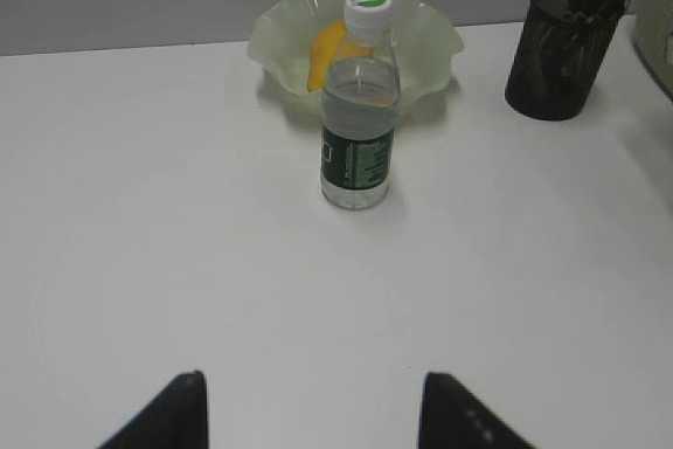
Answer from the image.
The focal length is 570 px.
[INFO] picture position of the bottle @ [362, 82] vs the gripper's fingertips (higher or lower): Higher.
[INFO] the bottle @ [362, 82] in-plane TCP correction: 0.04 m to the right; 0.04 m up.
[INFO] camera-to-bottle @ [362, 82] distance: 0.41 m.
